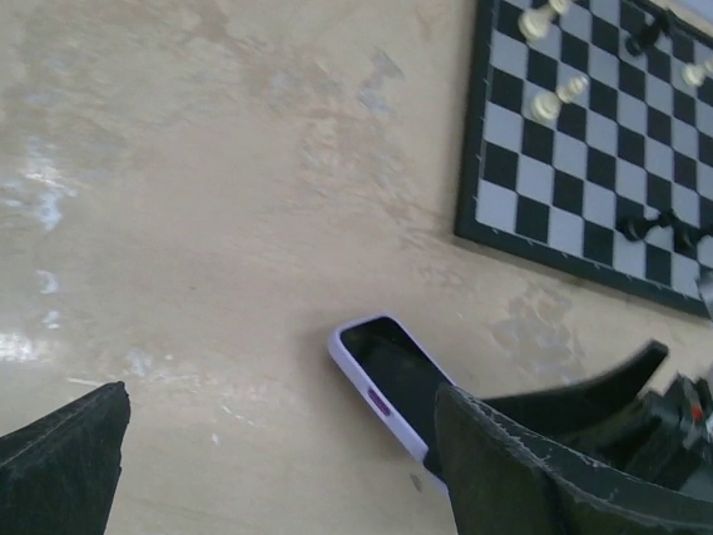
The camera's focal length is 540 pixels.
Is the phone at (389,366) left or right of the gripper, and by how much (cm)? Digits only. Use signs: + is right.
5.7
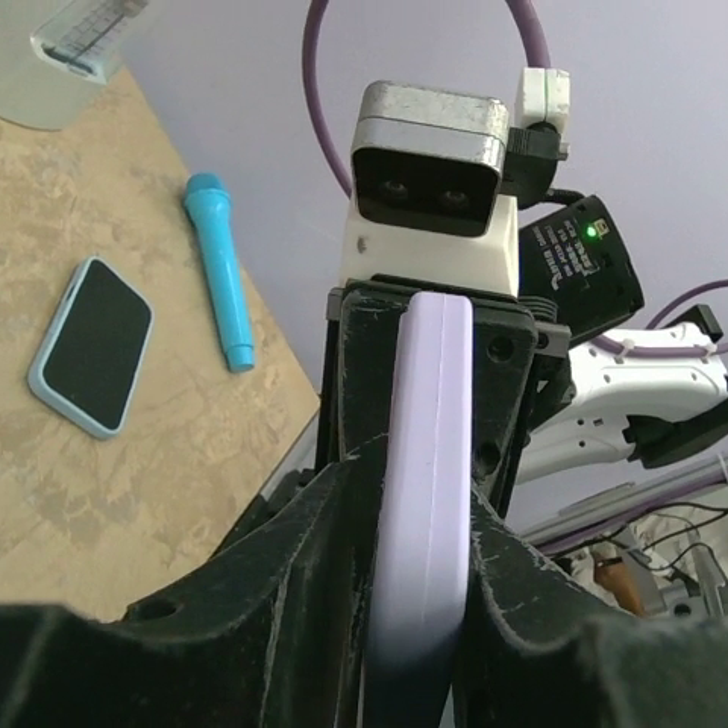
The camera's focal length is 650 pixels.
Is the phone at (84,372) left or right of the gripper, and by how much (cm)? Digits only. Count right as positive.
-24.4
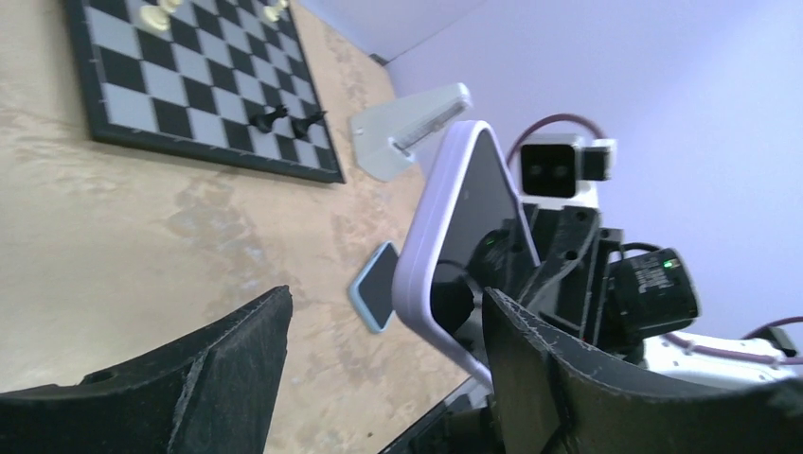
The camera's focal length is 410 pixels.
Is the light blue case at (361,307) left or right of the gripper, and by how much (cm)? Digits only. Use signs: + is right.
-5.1
